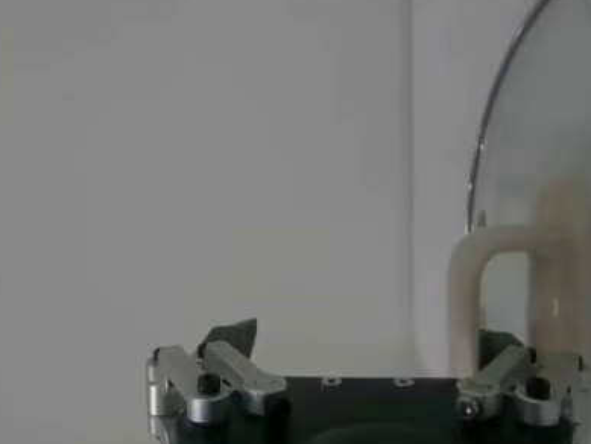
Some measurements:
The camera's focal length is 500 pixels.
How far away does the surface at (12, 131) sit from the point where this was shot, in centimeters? Depth: 44 centimeters.
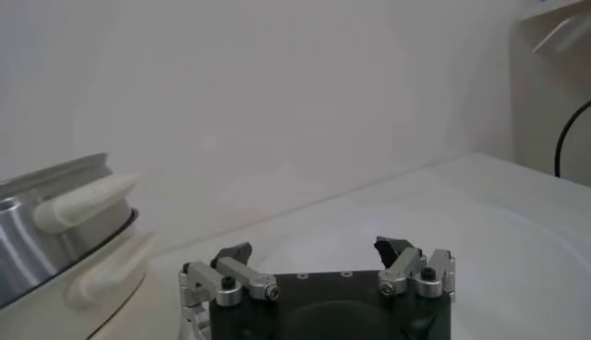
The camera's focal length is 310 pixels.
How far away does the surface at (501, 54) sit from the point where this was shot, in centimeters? Depth: 53 centimeters.
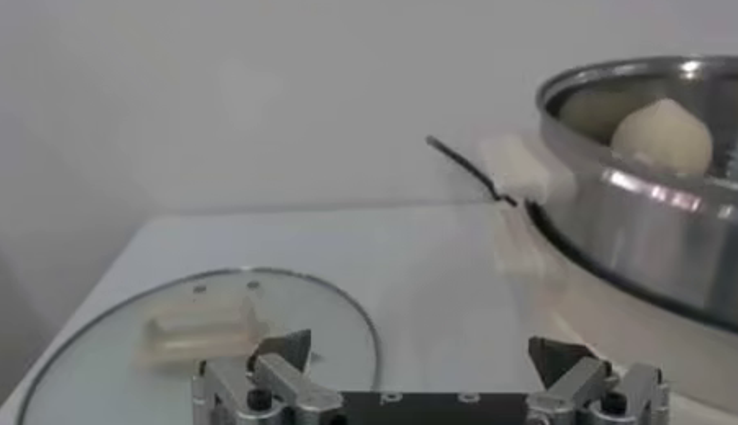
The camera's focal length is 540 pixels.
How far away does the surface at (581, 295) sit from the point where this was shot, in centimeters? Depth: 30 centimeters.
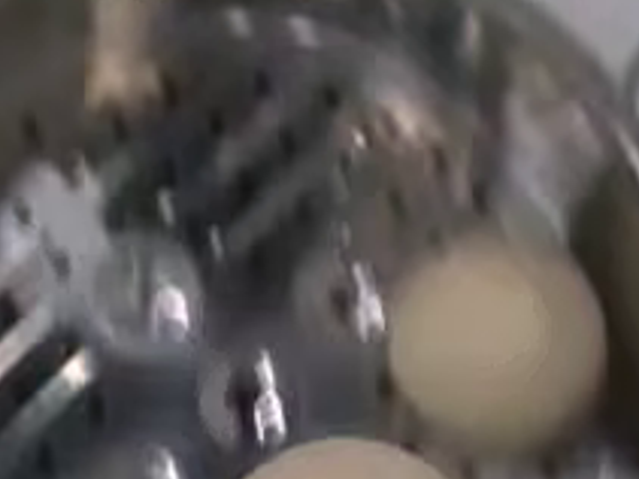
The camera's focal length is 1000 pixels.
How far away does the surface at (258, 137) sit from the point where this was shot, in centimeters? Depth: 38 centimeters.
